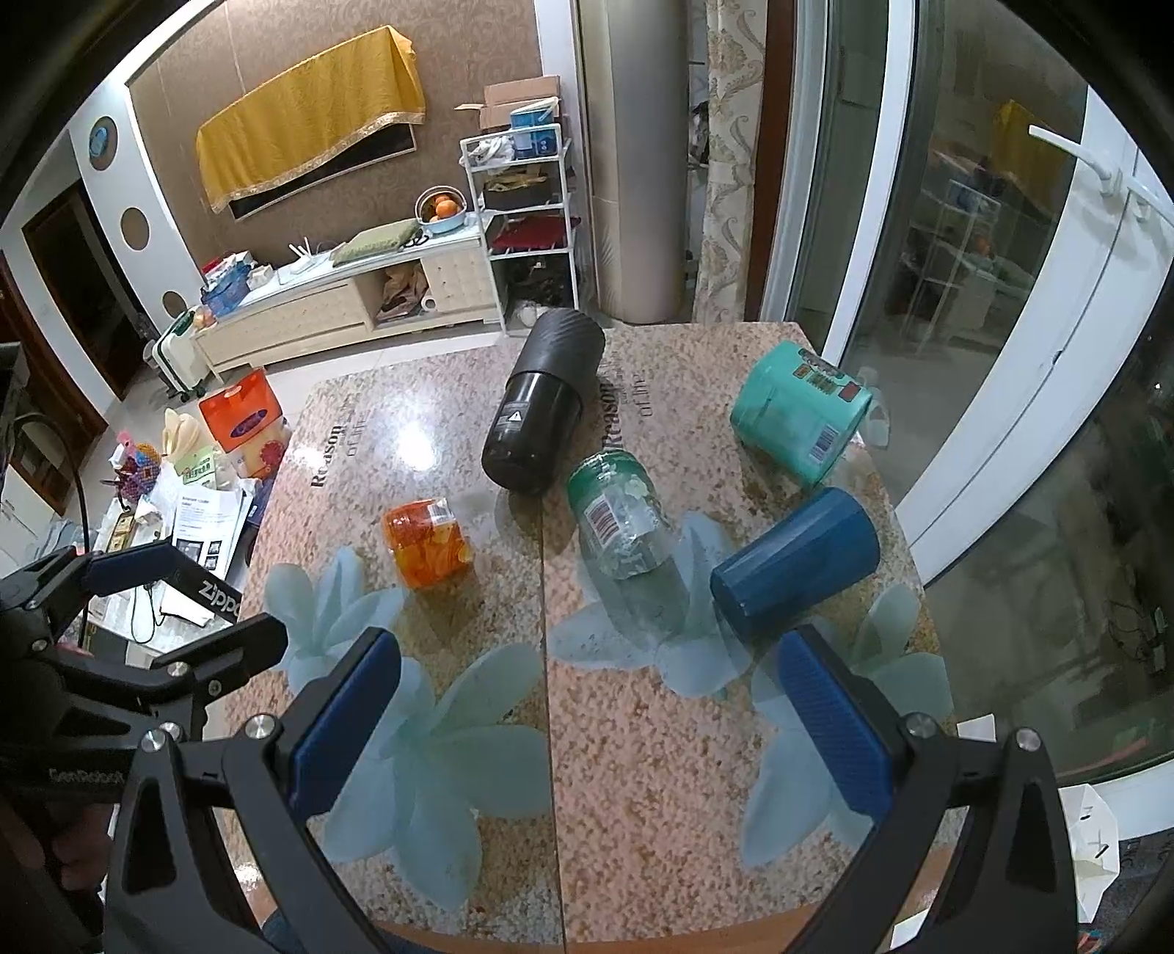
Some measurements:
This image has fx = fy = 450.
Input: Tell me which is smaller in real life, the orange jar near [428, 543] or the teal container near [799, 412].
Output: the orange jar
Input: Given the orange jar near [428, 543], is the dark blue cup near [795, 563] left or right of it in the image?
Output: right
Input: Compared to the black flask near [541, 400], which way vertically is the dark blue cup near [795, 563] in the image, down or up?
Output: down
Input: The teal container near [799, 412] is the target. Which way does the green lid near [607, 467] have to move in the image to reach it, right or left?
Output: right
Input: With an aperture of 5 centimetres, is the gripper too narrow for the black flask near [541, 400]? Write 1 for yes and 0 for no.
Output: 1
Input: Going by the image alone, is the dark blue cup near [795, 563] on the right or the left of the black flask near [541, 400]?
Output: right
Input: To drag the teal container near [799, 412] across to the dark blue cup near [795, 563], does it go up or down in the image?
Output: down
